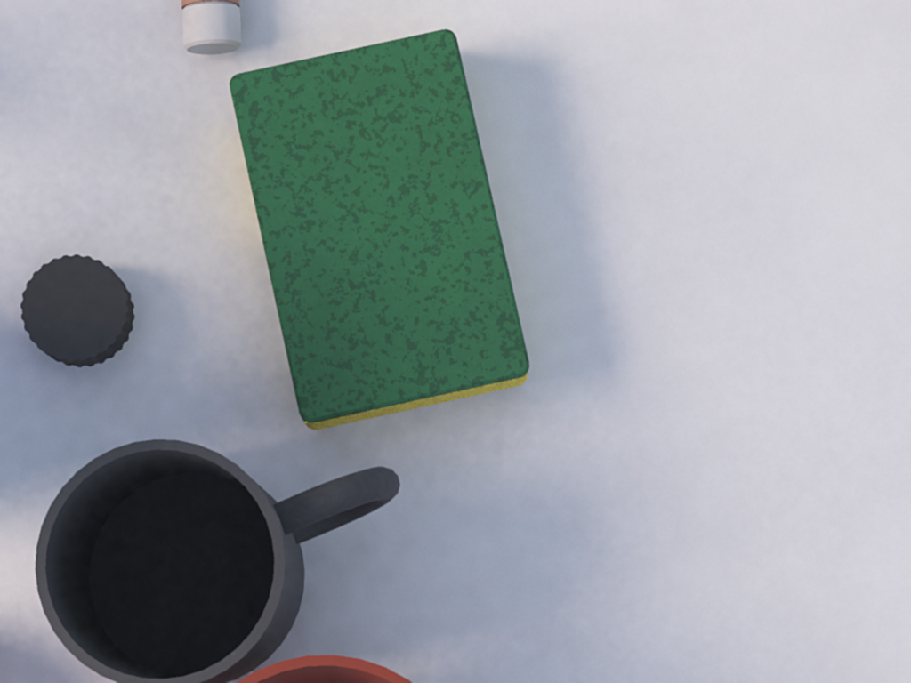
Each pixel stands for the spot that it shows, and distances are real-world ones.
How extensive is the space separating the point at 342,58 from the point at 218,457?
0.491 feet

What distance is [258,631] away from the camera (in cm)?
81.4

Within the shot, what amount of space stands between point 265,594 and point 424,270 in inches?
4.54

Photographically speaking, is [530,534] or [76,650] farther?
[530,534]

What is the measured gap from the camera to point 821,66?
0.933m

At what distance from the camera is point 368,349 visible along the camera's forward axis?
0.889m

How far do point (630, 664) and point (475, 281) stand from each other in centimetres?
13.2

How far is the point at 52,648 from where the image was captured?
35.90 inches

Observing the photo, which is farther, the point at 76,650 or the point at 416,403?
the point at 416,403

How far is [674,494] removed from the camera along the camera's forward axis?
36.09 inches

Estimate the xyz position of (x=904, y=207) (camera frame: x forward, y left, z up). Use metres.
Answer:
(0.927, -0.145, 0.043)

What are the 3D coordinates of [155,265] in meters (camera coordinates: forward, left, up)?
(0.926, 0.097, 0.025)

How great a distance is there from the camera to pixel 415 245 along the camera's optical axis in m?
0.893

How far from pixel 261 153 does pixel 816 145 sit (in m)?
0.181

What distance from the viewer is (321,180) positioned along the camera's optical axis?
35.26 inches

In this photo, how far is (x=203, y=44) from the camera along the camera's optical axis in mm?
917
